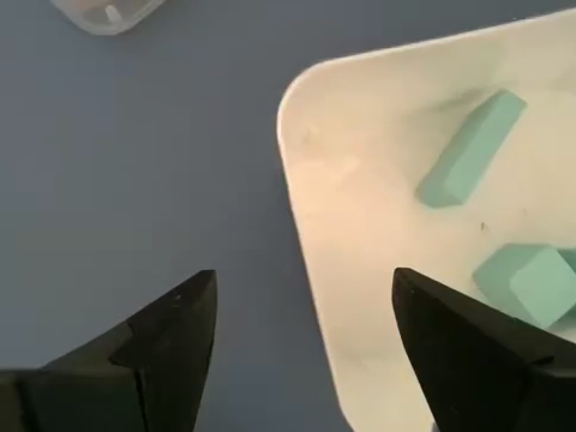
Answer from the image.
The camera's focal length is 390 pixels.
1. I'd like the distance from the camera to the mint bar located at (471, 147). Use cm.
Somewhere near 19.0 cm.
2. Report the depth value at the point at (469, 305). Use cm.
The depth is 8.0 cm.
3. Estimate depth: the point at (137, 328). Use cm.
About 6.8 cm.
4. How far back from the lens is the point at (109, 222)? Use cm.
It's about 20.8 cm away.
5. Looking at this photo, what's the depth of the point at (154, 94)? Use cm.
Close to 21.4 cm.
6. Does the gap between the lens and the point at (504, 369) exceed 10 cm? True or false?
False
